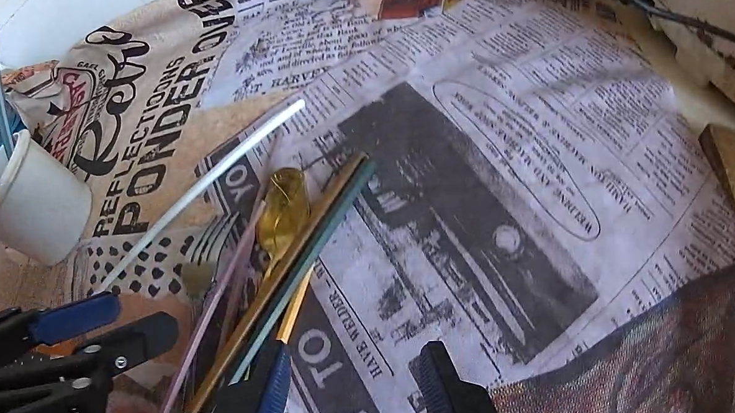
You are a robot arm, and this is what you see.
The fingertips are 3.6 cm off the table.
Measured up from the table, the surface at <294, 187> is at 1.7 cm.
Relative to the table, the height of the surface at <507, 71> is 0.0 cm.
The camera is 16.4 cm above the table.
